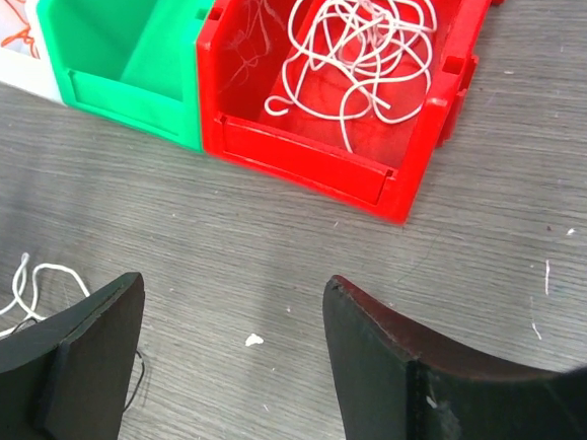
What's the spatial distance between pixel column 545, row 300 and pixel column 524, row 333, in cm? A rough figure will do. 2 cm.
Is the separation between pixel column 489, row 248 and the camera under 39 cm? Yes.
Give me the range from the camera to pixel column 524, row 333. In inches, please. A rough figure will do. 9 in.
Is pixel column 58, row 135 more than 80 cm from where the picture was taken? No.
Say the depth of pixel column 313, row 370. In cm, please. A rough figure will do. 24 cm.
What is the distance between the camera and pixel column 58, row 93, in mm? 288 mm.
